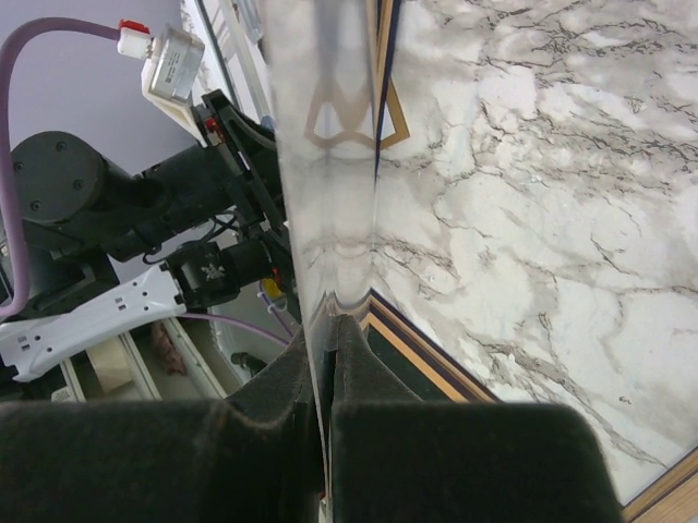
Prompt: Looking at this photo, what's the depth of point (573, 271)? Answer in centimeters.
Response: Roughly 27.6 cm.

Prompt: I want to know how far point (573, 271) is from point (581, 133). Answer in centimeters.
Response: Around 8.7 cm.

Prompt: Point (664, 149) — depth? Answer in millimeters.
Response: Approximately 214 mm.

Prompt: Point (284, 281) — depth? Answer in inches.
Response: Its depth is about 24.6 in.

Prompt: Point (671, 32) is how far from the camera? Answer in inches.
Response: That's 7.7 in.

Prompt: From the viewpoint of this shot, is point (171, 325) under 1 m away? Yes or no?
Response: no

